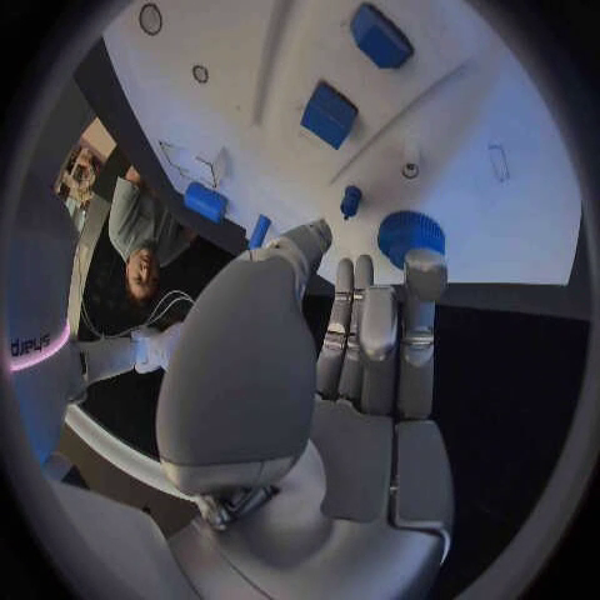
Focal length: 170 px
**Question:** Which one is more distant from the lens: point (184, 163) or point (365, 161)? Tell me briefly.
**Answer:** point (184, 163)

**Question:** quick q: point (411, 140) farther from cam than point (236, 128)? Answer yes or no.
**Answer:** No.

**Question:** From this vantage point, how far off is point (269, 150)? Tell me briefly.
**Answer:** Looks like 4.5 inches.

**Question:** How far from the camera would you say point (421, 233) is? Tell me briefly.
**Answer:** Its depth is about 4.1 inches.

